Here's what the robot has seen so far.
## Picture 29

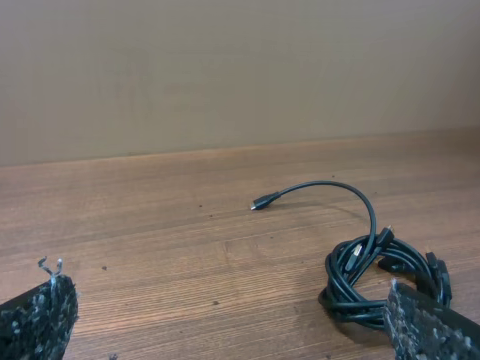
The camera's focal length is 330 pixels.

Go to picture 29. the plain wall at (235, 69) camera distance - 58.1 centimeters
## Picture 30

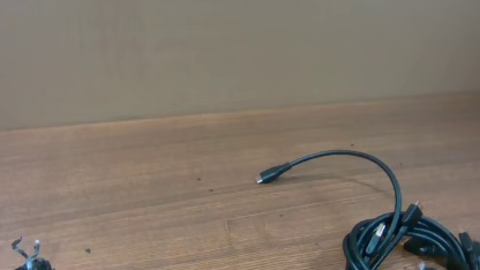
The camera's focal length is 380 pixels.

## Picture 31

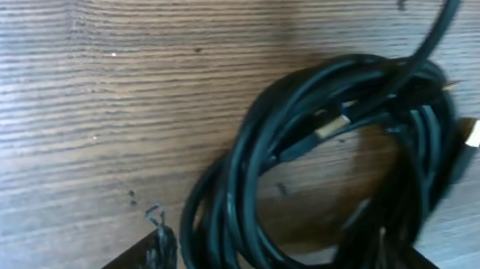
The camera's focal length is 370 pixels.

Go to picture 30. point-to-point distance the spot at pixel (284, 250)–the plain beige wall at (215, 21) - 37.4 centimeters
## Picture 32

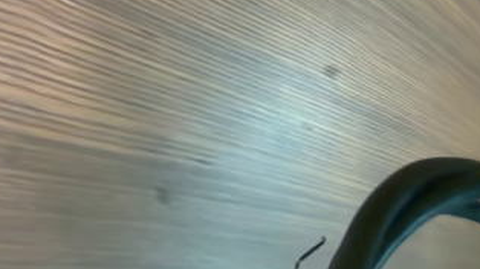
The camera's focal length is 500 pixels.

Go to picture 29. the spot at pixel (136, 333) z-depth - 28.0 centimeters
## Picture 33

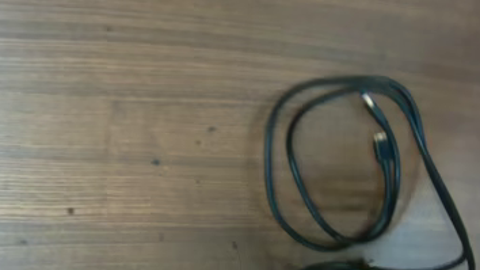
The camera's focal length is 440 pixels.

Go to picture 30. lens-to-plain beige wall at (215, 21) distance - 58.0 centimeters
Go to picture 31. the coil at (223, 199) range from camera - 13.6 centimeters
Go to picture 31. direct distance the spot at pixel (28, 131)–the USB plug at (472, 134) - 18.6 centimeters
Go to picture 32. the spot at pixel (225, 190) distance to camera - 25.3 centimeters
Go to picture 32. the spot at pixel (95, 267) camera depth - 23.1 centimeters
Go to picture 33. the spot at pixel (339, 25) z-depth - 42.2 centimeters
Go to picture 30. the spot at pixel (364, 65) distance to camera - 66.9 centimeters
